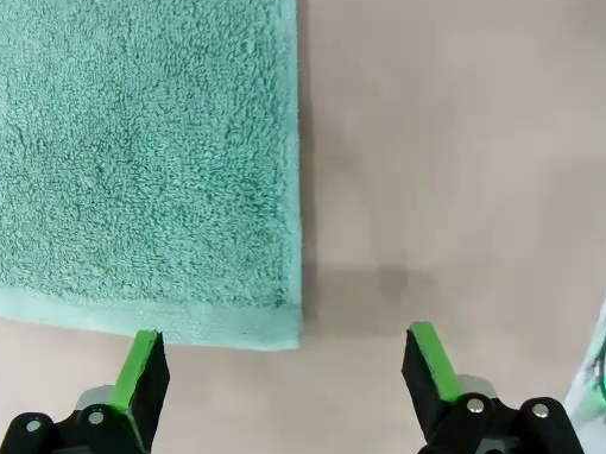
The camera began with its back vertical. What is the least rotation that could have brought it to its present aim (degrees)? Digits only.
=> 68
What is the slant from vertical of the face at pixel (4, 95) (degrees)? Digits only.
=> 89
